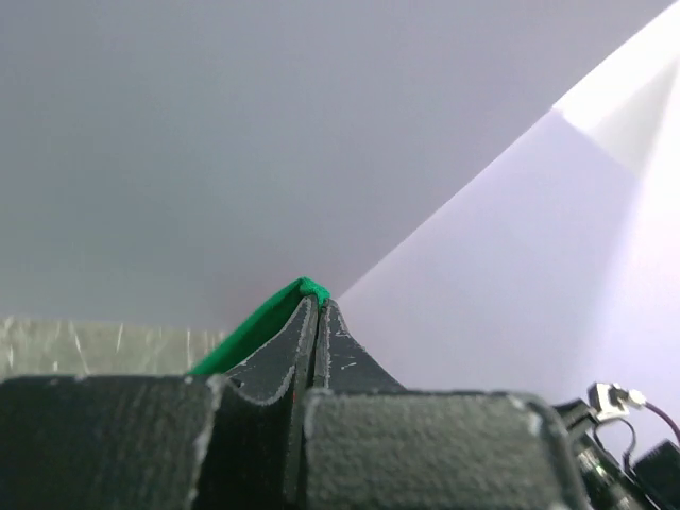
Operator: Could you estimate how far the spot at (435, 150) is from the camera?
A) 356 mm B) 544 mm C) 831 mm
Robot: C
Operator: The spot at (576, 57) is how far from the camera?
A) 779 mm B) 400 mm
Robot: A
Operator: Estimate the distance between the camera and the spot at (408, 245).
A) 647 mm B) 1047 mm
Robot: B
